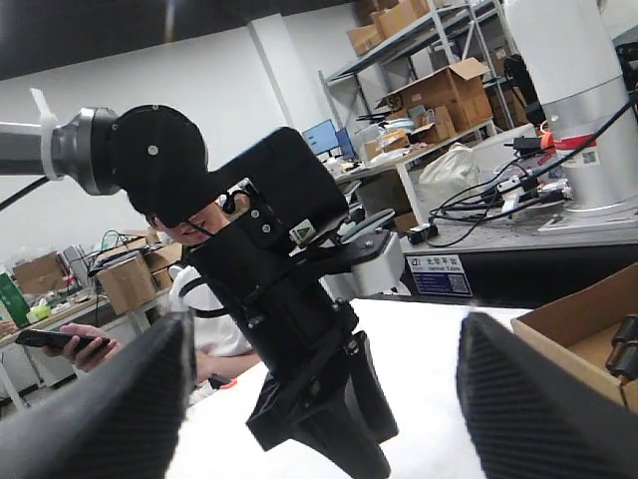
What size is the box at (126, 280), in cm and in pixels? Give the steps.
Actual size ≈ 20.9 cm
Opposite edges: (117, 262), (139, 305)
Apparent size = √((139 - 117)² + (305 - 262)²) = 48 px
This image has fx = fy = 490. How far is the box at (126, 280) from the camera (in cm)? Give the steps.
Depth = focal length · actual size / apparent size = 490 · 20.9 / 48 = 213.4 cm
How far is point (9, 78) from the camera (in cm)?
346.1
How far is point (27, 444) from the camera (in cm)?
6.6
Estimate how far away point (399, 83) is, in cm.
519.1
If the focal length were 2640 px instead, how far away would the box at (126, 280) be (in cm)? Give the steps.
Depth = focal length · actual size / apparent size = 2640 · 20.9 / 48 = 1149.5 cm
